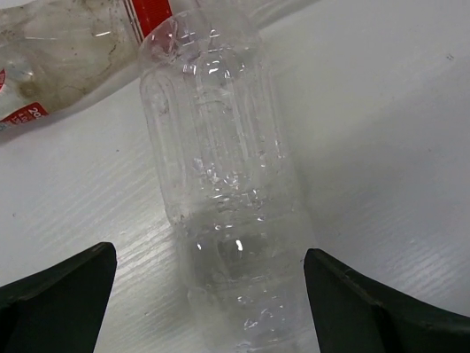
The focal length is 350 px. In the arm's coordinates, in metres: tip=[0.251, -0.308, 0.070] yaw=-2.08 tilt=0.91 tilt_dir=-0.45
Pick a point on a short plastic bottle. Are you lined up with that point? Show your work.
Short plastic bottle: at (236, 213)
Spot straight below the gripper: (218, 247)
Offset right in the image ≈ 0.011 m
Offset up in the image ≈ 0.020 m
Image right, in the arm's axes = (cos(yaw), sin(yaw)) = (cos(-2.08), sin(-2.08)) = (-0.487, -0.873)
Image up, in the arm's axes = (-sin(yaw), cos(yaw)) = (0.873, -0.487)
Move = offset right * image right + offset up * image up = 0.011 * (-0.487, -0.873) + 0.020 * (0.873, -0.487) = (0.012, -0.019) m
New position = tip + move = (0.251, -0.308) + (0.012, -0.019) = (0.263, -0.327) m
Distance to move = sqrt(0.012^2 + (-0.019)^2) = 0.022 m
Lined up (within 0.02 m)? 0.022 >= 0.02, so no
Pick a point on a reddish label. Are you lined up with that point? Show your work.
Reddish label: at (34, 111)
Spot straight below the gripper: (218, 247)
Offset right in the image ≈ -0.104 m
Offset up in the image ≈ 0.076 m
Image right, in the arm's axes = (cos(yaw), sin(yaw)) = (cos(-2.08), sin(-2.08)) = (-0.487, -0.873)
Image up, in the arm's axes = (-sin(yaw), cos(yaw)) = (0.873, -0.487)
Move = offset right * image right + offset up * image up = -0.104 * (-0.487, -0.873) + 0.076 * (0.873, -0.487) = (0.117, 0.054) m
New position = tip + move = (0.251, -0.308) + (0.117, 0.054) = (0.368, -0.254) m
Distance to move = sqrt(0.117^2 + 0.054^2) = 0.129 m
Lined up (within 0.02 m)? 0.129 >= 0.02, so no
